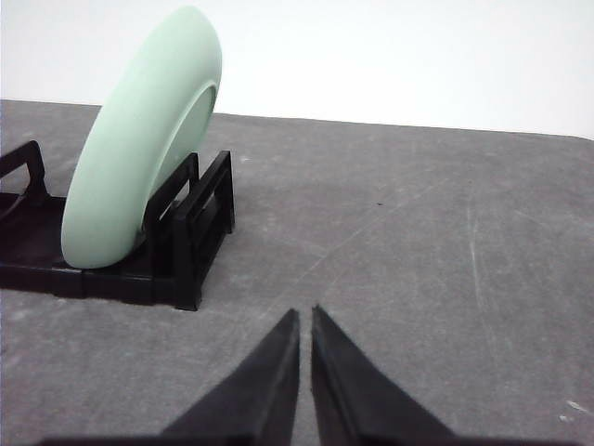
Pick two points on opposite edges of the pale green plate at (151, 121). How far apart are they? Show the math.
Physical span ≈ 17.1 cm
Edge pixels: (67, 260), (212, 28)
Apparent span = √((212 - 67)² + (260 - 28)²) = 274 px
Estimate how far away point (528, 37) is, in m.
0.616
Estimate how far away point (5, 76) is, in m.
0.700
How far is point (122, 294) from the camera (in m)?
0.303
